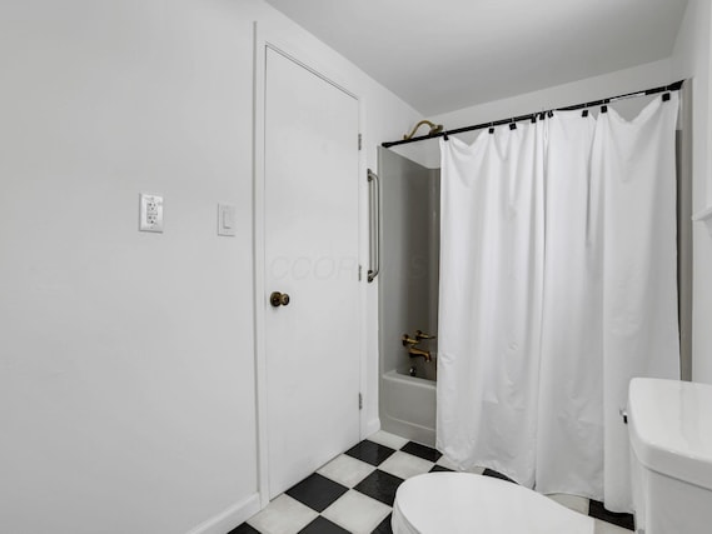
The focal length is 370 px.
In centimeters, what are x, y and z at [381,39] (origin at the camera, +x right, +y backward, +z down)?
(13, -191, -119)

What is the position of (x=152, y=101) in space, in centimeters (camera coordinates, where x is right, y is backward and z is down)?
(-69, -121, -56)

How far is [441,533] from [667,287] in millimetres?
1390

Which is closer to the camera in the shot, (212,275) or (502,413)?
(212,275)

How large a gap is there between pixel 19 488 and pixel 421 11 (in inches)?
88.8

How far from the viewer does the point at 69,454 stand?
1029 millimetres

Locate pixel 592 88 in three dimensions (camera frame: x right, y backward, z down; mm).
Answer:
(1479, -2325, -1121)

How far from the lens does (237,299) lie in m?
1.49

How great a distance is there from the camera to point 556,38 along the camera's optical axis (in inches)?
74.9

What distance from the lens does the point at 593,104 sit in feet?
5.54

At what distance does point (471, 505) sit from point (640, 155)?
5.16ft

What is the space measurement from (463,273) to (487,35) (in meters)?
1.23

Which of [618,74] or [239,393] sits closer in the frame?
[239,393]

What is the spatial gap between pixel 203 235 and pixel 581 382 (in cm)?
179

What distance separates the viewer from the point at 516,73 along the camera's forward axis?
88.6 inches

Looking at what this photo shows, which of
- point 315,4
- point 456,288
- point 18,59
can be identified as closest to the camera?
point 18,59

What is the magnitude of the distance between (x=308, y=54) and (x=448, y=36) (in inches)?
28.6

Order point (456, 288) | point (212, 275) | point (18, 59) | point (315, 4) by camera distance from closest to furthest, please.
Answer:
point (18, 59) < point (212, 275) < point (315, 4) < point (456, 288)

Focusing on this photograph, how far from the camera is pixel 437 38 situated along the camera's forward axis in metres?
1.90

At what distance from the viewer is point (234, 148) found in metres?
1.47

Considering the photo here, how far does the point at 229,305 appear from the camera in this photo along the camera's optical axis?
146 centimetres

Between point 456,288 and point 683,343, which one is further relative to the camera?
point 456,288

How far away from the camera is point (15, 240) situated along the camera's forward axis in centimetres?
94
